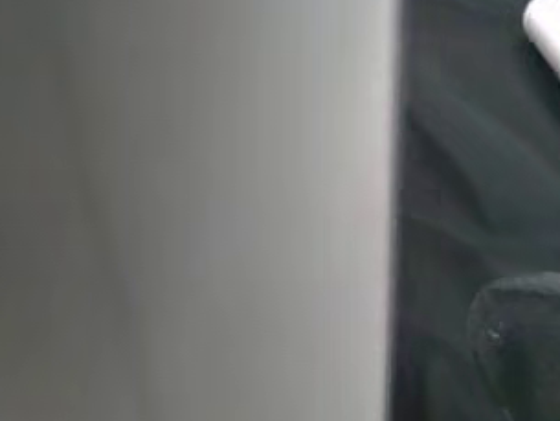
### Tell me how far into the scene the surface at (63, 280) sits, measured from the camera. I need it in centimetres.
roughly 4.5 cm

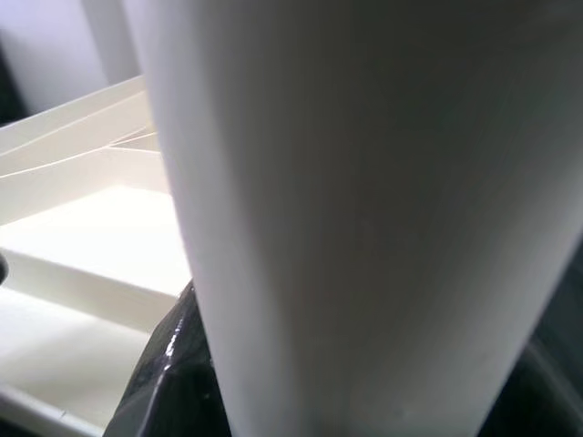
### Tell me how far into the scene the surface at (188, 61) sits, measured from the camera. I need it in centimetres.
roughly 4.9 cm

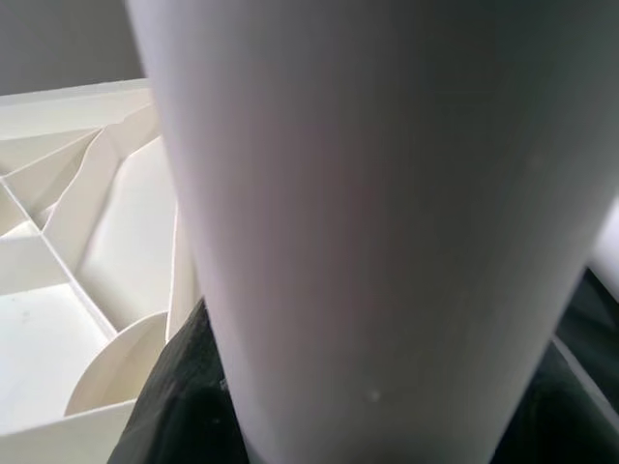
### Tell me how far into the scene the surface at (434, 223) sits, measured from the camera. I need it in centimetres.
roughly 4.7 cm

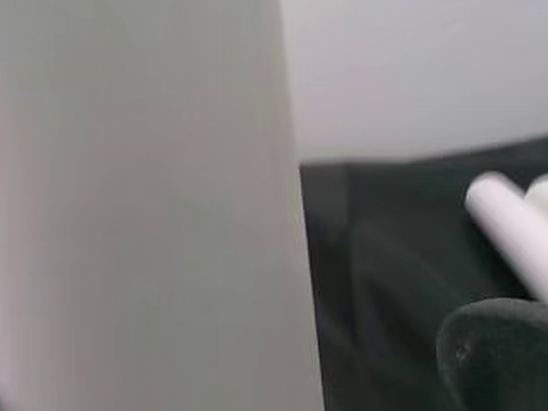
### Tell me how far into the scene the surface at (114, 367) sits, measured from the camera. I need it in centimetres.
roughly 6.6 cm

